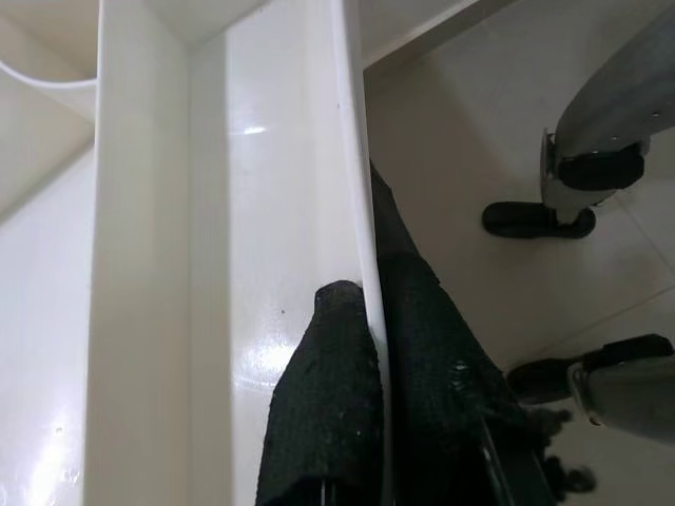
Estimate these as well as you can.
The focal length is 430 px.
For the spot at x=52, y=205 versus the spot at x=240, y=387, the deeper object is the spot at x=52, y=205.
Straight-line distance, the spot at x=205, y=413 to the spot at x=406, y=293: nine centimetres.
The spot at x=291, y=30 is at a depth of sixteen centimetres.
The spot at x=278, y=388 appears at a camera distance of six centimetres.
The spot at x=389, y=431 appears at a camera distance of six centimetres.
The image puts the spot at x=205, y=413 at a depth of fourteen centimetres.
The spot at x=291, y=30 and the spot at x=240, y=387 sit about thirteen centimetres from each other.
